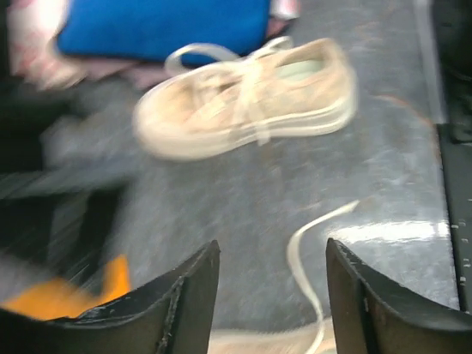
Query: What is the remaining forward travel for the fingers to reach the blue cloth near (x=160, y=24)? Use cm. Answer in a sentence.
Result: The remaining forward travel before the fingers are even with the blue cloth near (x=160, y=24) is 33.8 centimetres.
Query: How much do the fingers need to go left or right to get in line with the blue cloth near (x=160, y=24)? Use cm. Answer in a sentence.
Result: In the left-right direction, the blue cloth near (x=160, y=24) is displaced from the claw by 13.4 centimetres left.
